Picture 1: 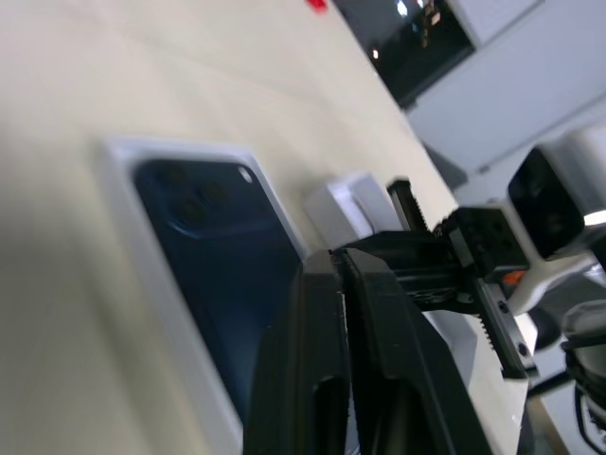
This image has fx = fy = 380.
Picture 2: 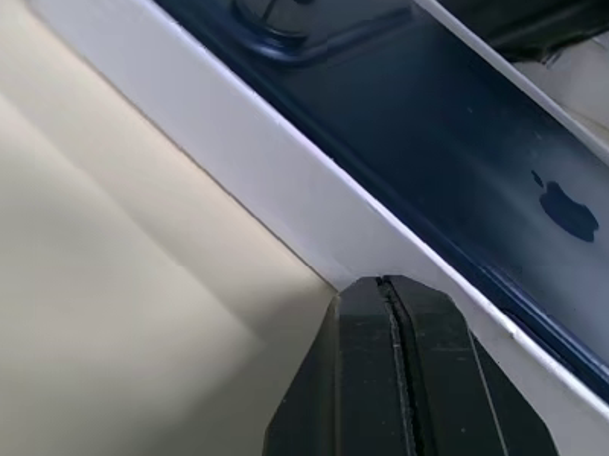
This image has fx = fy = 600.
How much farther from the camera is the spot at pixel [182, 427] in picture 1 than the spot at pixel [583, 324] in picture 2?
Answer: 0.036m
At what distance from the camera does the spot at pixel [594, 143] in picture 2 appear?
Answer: 0.156m
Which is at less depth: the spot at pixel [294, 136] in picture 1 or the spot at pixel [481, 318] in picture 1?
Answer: The spot at pixel [481, 318] in picture 1
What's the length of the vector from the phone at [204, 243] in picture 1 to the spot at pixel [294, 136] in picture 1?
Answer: 0.190m
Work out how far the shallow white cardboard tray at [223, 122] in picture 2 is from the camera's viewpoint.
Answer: 0.104m
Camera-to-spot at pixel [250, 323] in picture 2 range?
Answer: 0.098m
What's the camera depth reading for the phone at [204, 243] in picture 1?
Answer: 0.164m
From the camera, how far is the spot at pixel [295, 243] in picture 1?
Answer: 0.217m
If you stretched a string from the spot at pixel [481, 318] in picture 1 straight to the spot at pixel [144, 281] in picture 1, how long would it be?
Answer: 0.154m
